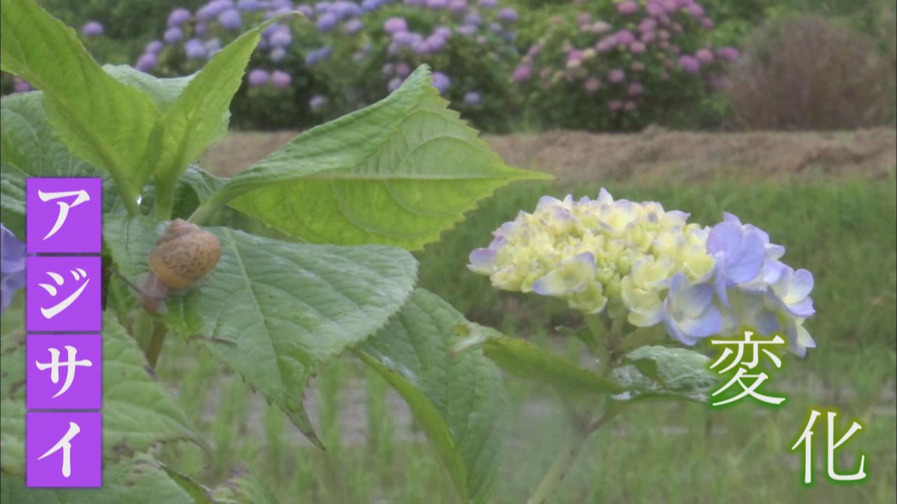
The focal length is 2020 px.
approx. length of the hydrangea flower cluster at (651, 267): 12.6 centimeters.
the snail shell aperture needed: 2.3 centimeters.
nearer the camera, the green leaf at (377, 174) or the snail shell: The snail shell.
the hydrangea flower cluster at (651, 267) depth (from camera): 74.2 centimeters.
